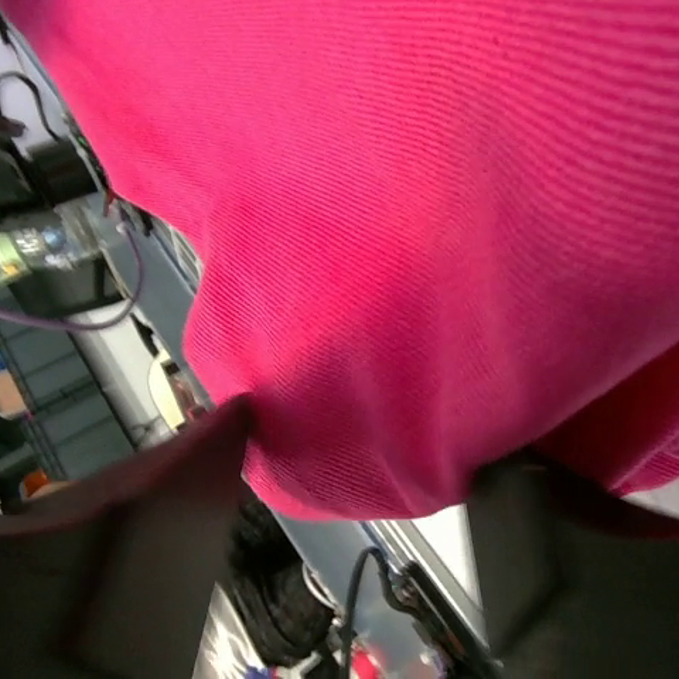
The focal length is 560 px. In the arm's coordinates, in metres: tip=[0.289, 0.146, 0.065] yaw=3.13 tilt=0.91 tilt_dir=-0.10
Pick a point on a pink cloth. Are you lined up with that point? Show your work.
Pink cloth: at (490, 227)
Where the gripper would land if lowered straight down: (351, 409)
Error right in the picture ≈ 0.027 m
Error up in the picture ≈ 0.068 m
Picture right, in the arm's axes = (cos(yaw), sin(yaw)) = (cos(3.13), sin(3.13)) = (-1.000, 0.012)
Picture up, in the arm's axes = (-sin(yaw), cos(yaw)) = (-0.012, -1.000)
Move = error right × picture right + error up × picture up = 0.027 × (-1.000, 0.012) + 0.068 × (-0.012, -1.000) = (-0.028, -0.068) m
New position = tip + move = (0.289, 0.146) + (-0.028, -0.068) = (0.261, 0.078) m
Length of the move = √((-0.028)² + (-0.068)²) = 0.074 m
Lined up (within 0.02 m)? 0.074 ≥ 0.02, so no
